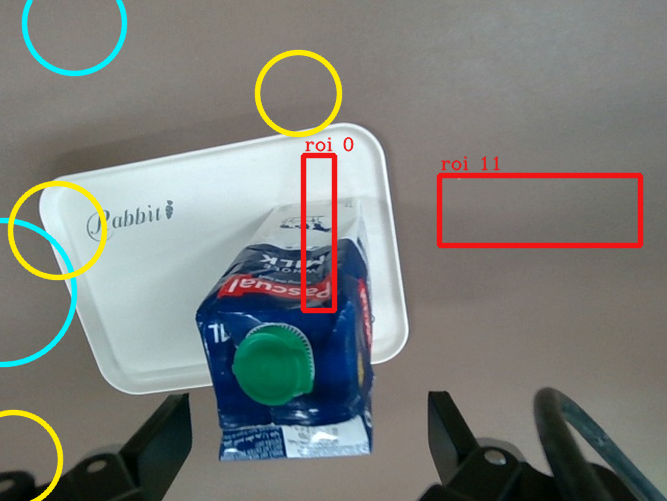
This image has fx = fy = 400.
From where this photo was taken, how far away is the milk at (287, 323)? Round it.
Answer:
Approximately 16 cm
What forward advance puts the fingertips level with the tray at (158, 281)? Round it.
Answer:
Approximately 21 cm
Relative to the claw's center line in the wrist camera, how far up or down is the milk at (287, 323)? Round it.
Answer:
Up 3 cm
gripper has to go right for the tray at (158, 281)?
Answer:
No
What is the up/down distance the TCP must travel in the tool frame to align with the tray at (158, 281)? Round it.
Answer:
Up 1 cm
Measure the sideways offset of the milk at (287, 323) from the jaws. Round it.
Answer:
Left 1 cm
